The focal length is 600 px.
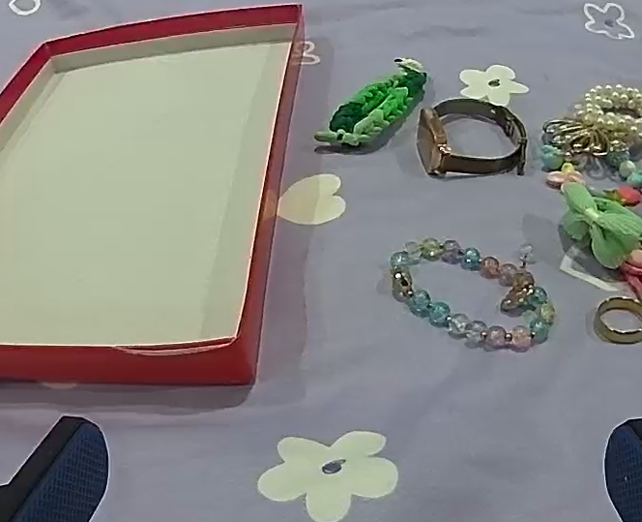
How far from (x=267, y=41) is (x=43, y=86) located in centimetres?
17.8

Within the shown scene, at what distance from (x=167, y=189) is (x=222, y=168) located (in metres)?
0.032

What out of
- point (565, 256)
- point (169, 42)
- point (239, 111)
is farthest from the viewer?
point (169, 42)

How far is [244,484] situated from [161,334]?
0.305ft

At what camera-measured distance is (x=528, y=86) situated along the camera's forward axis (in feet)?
1.126

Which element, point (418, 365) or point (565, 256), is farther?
point (565, 256)

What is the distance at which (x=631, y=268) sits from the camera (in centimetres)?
23.2

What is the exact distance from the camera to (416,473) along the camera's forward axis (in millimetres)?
174

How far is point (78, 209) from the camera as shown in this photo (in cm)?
31.4

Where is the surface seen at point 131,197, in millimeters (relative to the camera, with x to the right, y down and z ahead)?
(-104, -35, 315)

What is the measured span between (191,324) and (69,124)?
0.685 ft

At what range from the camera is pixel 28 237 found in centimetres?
30.2

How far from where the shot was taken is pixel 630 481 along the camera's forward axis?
9.3 centimetres

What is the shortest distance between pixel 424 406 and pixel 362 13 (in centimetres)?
31.8

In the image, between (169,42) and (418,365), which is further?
(169,42)

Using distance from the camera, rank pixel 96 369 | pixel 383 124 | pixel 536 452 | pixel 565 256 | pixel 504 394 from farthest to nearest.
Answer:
pixel 383 124 → pixel 565 256 → pixel 96 369 → pixel 504 394 → pixel 536 452

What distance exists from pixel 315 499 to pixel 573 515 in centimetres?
8.0

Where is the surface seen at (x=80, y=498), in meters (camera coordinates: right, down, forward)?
(-0.044, 0.043, 0.097)

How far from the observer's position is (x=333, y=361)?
0.227 metres

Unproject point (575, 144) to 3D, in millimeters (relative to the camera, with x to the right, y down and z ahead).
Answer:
(135, -62, 295)

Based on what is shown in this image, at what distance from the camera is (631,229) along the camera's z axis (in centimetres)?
22.8

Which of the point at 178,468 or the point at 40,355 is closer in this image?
the point at 178,468

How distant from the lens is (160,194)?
31.3cm
